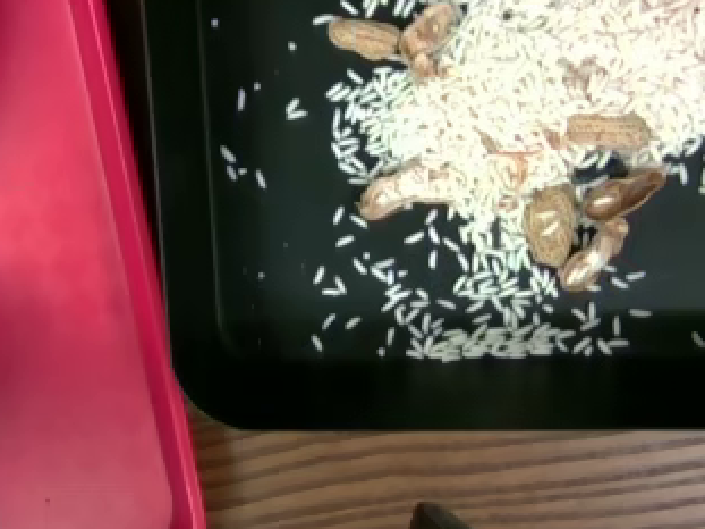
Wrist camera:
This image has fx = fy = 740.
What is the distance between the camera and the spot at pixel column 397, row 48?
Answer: 242 mm.
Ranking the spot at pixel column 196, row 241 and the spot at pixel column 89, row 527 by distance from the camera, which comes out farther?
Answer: The spot at pixel column 89, row 527.
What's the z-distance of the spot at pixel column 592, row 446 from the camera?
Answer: 277 mm.
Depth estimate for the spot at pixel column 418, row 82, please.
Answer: 244 mm.
